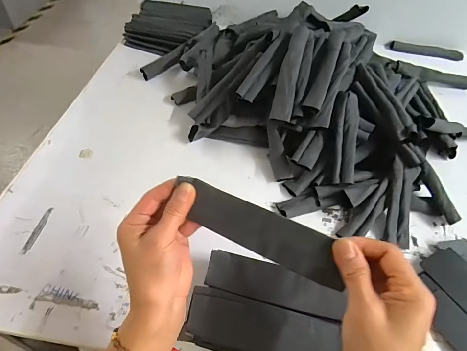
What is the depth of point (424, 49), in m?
0.872
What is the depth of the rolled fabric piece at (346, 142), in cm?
54.0
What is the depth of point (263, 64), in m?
0.577
